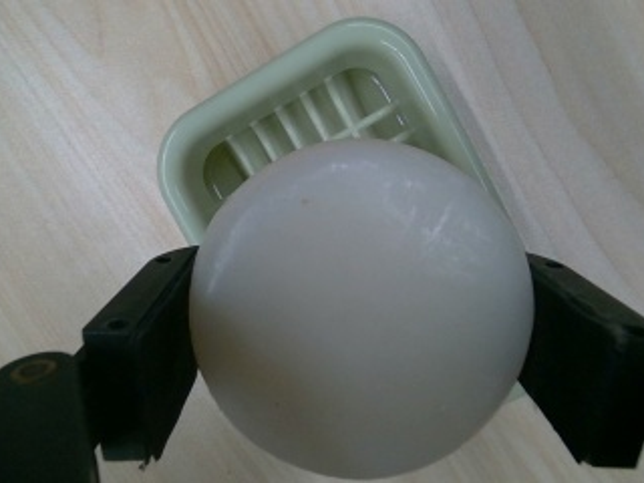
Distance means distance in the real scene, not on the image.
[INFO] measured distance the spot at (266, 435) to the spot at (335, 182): 5.0 centimeters
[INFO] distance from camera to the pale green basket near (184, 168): 12.6 centimeters
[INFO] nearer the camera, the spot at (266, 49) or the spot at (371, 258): The spot at (371, 258)
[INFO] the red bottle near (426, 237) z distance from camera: Not in frame
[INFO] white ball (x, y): (357, 306)
